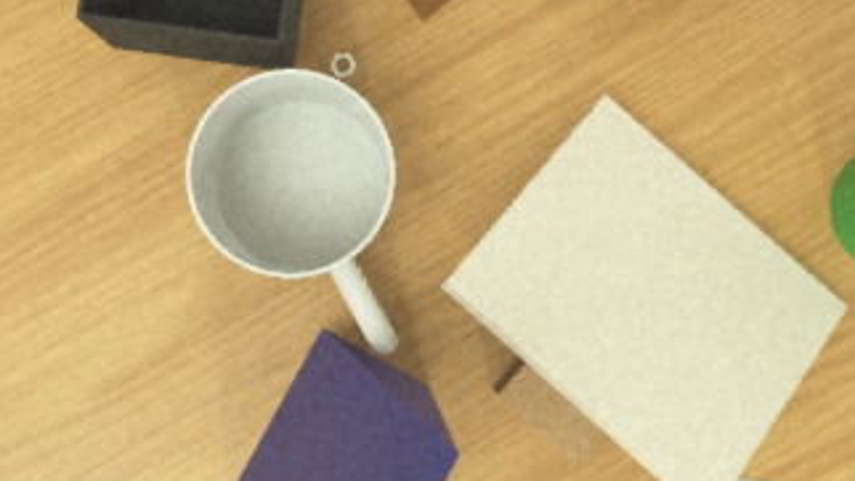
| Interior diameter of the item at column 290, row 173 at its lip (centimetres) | 7.4 |
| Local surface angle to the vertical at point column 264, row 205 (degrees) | 90 |
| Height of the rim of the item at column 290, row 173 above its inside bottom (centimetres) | 6.2 |
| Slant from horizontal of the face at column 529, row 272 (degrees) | 21 |
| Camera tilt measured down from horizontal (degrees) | 87 |
